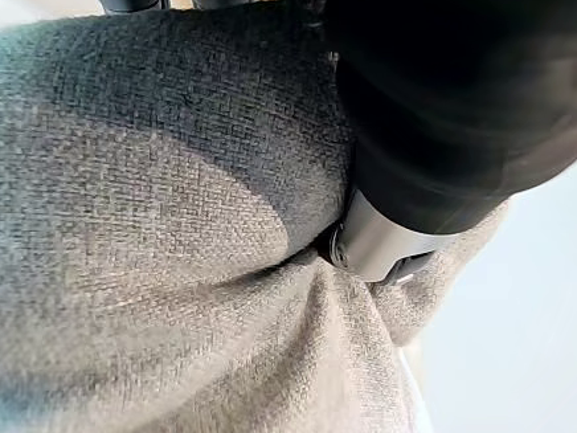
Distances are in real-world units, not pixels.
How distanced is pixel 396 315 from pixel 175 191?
8.1 cm

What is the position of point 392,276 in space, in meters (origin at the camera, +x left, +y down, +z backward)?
(-0.026, 0.015, -0.107)

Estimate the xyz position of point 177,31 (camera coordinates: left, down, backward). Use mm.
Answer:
(18, -29, -62)

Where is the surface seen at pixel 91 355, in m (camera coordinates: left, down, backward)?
(0.034, 0.024, -0.070)

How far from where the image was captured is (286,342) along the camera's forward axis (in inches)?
3.50

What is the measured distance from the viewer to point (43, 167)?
0.063 metres

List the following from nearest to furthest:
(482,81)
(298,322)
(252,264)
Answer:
(482,81), (252,264), (298,322)

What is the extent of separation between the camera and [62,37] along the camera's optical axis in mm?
61

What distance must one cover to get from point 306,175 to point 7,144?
0.048 metres

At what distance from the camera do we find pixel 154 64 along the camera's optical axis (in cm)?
6.1

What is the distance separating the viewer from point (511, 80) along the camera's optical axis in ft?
0.157

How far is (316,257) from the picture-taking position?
99 mm

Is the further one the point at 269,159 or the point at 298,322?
the point at 298,322

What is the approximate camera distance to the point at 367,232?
7.9cm

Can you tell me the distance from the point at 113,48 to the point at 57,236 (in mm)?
31

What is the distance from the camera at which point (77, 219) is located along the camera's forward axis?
64 millimetres

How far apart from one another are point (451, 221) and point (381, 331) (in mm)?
54

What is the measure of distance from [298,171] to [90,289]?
3.9 cm

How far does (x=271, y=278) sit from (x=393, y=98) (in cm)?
4.1

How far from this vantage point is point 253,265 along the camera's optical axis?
0.071m

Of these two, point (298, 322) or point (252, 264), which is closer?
point (252, 264)

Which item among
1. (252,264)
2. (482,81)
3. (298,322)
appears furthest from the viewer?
(298,322)

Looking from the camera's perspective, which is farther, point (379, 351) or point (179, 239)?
point (379, 351)
